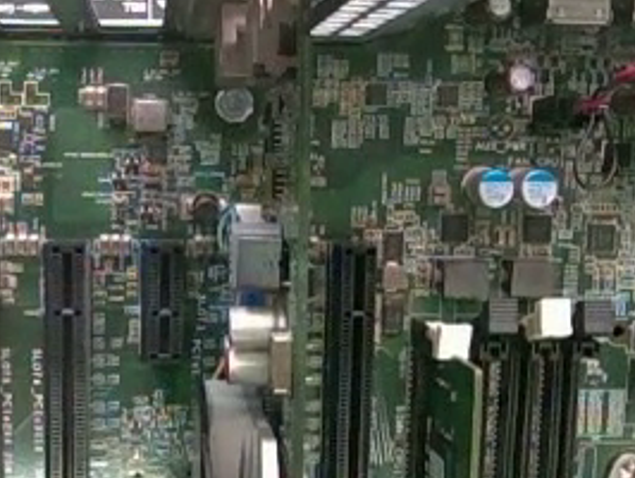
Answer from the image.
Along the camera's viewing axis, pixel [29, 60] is 19.5 cm out.
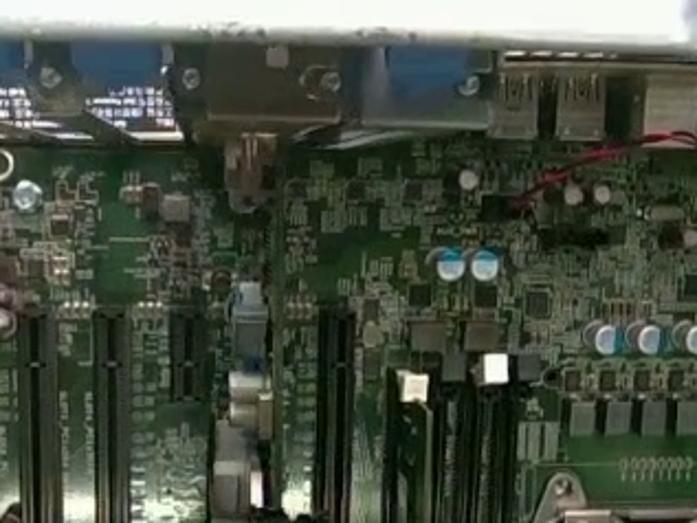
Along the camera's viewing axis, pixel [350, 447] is 24.5 cm out.
